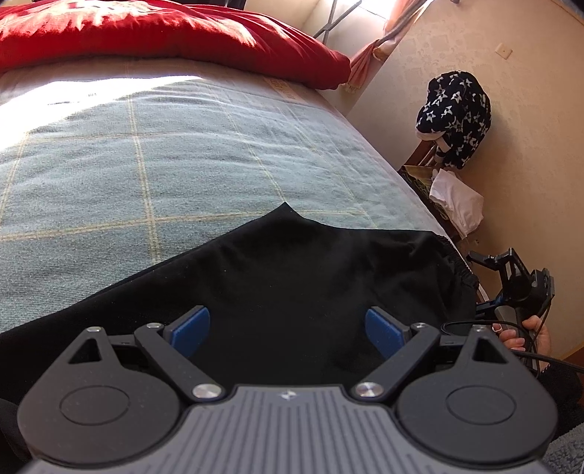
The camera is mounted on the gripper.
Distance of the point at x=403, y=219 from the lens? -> The depth is 48.3 cm.
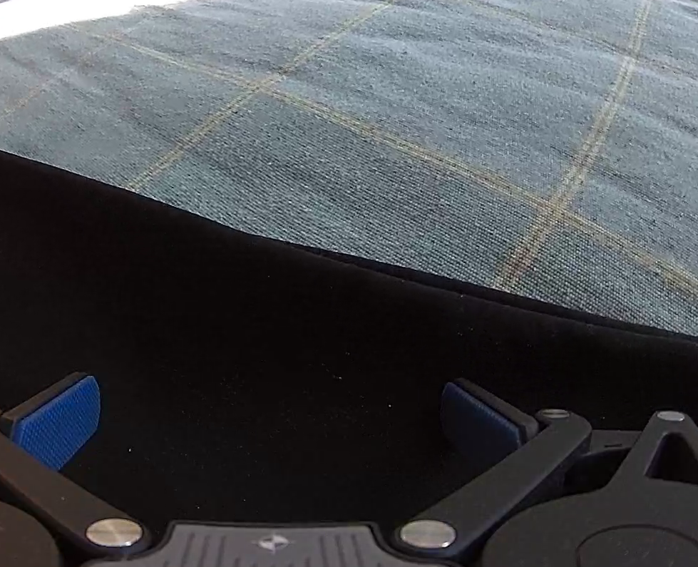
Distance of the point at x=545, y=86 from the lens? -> The depth is 24.5 cm.
